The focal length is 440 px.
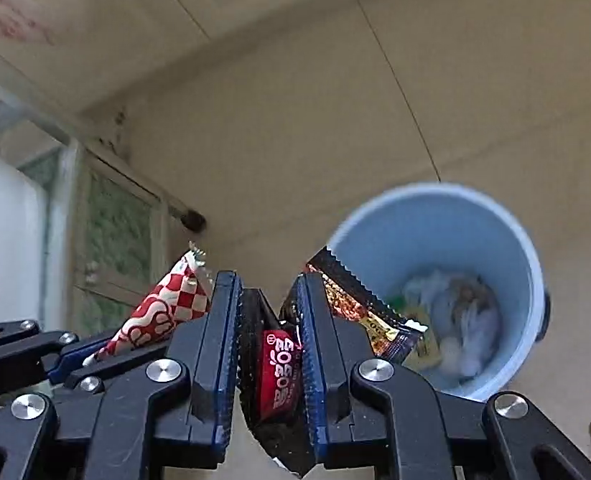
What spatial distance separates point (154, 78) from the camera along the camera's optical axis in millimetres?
1049

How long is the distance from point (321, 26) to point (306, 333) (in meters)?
1.006

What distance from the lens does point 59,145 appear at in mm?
652

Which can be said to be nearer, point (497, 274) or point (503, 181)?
point (497, 274)

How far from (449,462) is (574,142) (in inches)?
31.54

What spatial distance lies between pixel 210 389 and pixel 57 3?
39.01 inches

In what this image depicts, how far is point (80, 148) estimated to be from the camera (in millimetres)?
653

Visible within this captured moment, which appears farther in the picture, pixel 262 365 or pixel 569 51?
pixel 569 51

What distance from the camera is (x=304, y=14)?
96.3 centimetres

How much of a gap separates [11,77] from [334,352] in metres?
0.676

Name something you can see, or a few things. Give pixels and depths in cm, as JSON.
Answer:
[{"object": "dark snack packet", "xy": [278, 374], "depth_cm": 10.5}]

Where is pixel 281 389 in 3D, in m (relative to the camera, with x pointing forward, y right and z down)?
(0.104, -0.003, 0.037)

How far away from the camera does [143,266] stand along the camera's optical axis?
751 millimetres

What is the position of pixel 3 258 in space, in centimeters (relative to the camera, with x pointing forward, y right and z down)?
(50.7, -39.0, 3.9)

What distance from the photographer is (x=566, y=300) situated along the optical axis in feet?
1.993

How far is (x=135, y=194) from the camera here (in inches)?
30.61

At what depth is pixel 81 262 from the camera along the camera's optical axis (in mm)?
603

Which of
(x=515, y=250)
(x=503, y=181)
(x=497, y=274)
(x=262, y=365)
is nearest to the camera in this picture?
(x=262, y=365)
